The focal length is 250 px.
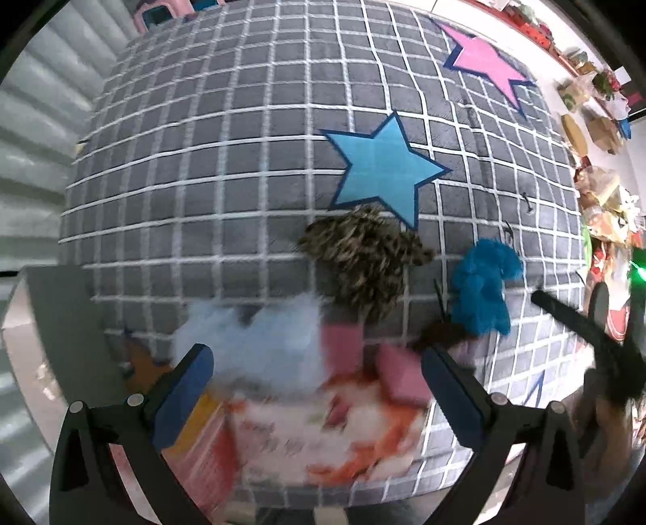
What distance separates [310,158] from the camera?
0.228m

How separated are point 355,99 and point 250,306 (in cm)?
25.2

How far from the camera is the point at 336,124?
0.750ft

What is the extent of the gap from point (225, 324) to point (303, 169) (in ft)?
0.553

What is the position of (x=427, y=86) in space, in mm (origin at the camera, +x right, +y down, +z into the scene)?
(146, -248, 233)

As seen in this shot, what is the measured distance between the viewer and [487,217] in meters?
0.240

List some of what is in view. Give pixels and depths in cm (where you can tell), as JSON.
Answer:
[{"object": "pale ribbed wall", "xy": [36, 141]}, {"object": "grey grid rug", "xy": [202, 161], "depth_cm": 22.4}]

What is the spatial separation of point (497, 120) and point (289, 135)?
0.330 meters

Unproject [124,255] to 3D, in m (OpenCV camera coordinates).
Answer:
(-0.223, -0.022, 0.223)

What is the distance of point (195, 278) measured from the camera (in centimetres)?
22.5

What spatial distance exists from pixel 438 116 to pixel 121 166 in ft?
1.330

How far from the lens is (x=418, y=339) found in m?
0.242

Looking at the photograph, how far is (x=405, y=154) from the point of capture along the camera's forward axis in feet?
0.771

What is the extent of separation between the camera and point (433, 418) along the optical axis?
239 mm

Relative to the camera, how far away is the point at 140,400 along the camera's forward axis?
0.058 metres
